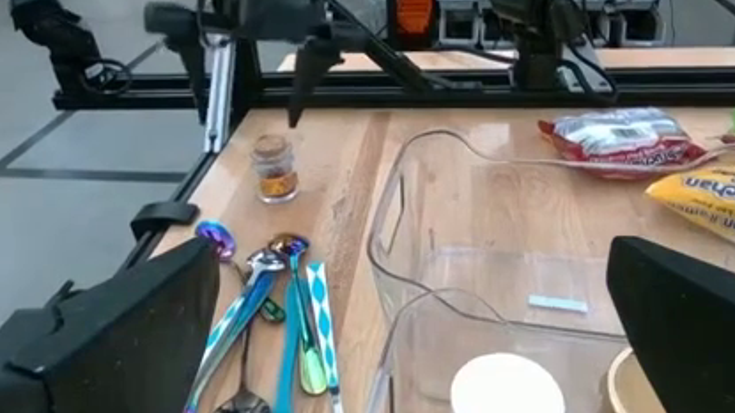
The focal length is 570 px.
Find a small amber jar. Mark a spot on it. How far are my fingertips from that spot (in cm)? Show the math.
Where the fingertips would meet: pixel (413, 257), depth ≈ 10.9 cm
Small amber jar: pixel (273, 158), depth ≈ 53.9 cm
Ahead = object depth - fingertip depth = 53.9 - 10.9 = 43.0 cm
Right of the fingertips ≈ -9.0 cm
Down from the fingertips ≈ -2.0 cm
Straight-line distance = √(ahead² + right² + down²) = √(43.0² + (-9.0)² + (-2.0)²) = 44.0 cm
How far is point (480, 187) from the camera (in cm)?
54.6
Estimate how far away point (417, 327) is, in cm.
40.4
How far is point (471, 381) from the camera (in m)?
0.232
